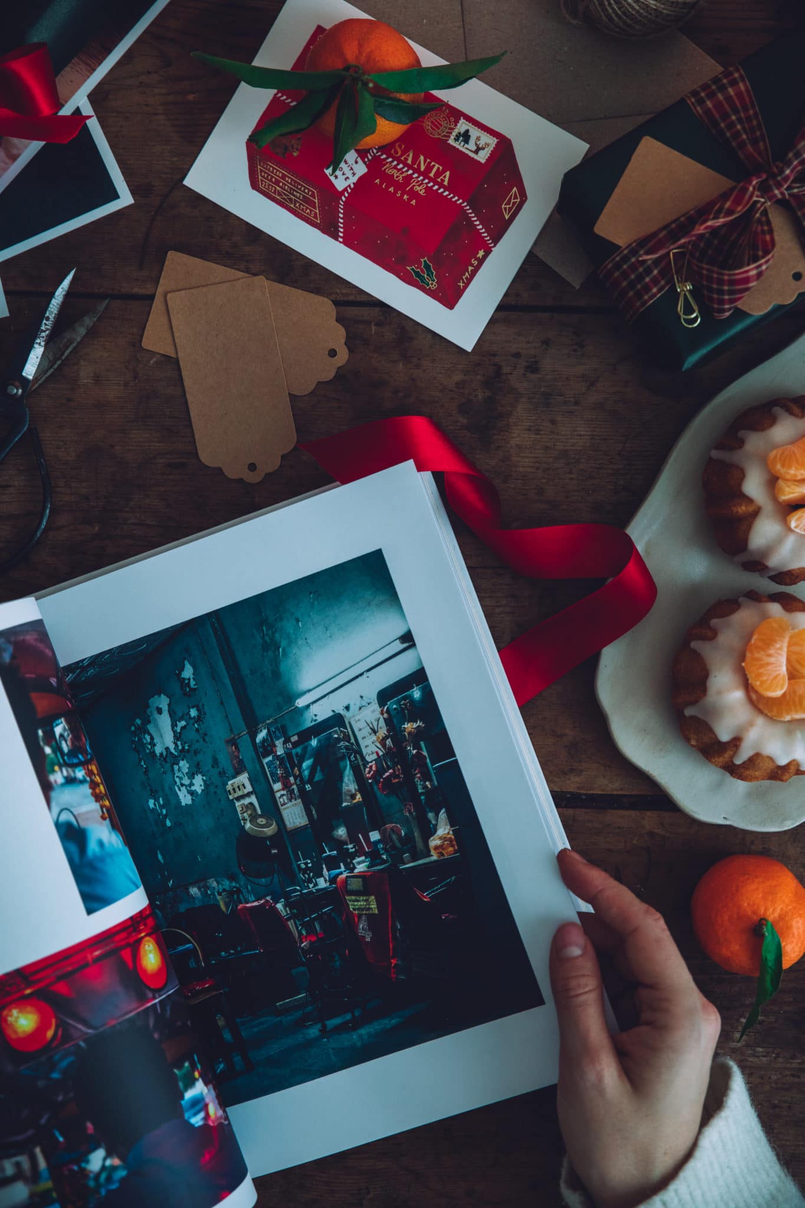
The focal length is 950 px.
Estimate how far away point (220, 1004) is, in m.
0.478
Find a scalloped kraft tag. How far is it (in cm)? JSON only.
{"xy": [290, 321], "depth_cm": 49.1}
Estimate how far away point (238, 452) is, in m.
0.491
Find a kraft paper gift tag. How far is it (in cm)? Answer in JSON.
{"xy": [235, 376], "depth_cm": 49.1}
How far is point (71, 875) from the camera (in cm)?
42.4
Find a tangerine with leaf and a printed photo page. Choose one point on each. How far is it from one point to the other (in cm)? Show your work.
Tangerine with leaf: at (354, 87), depth ≈ 44.6 cm
Printed photo page: at (329, 811), depth ≈ 47.9 cm
Gap across the image ≈ 34.6 cm
Depth gap = 47.9 − 44.6 = 3.3 cm
Distance = √(gap across the image² + depth gap²) = √(34.6² + 3.3²) = 34.8 cm
